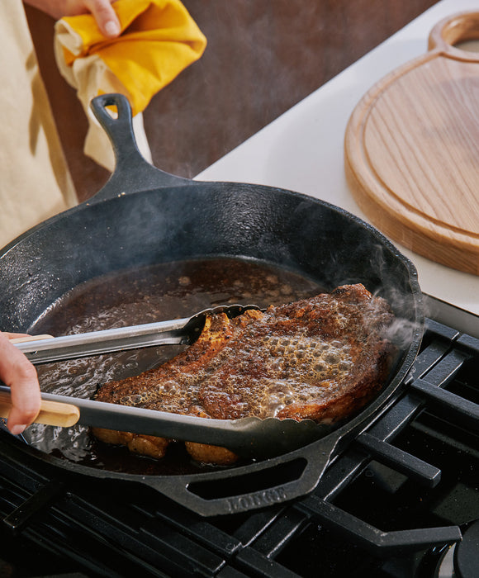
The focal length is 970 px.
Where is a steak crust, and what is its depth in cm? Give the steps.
Location: (269, 368)
Edge pixels: (93, 430), (393, 319)
Apparent size = sqrt((393 - 93)^2 + (430 - 319)^2) = 320 px
Physical size ≈ 26.0 cm
Depth = focal length * physical size / apparent size = 970 * 26.0 / 320 = 78.8 cm
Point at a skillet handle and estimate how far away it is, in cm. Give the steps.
Location: (249, 483)
Edge pixels: (144, 483), (325, 466)
Apparent size = sqrt((325 - 144)^2 + (483 - 466)^2) = 182 px
Physical size ≈ 12.1 cm
Depth = focal length * physical size / apparent size = 970 * 12.1 / 182 = 64.5 cm
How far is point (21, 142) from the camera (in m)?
1.125
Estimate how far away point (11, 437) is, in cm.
67.7
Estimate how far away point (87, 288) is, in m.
0.949
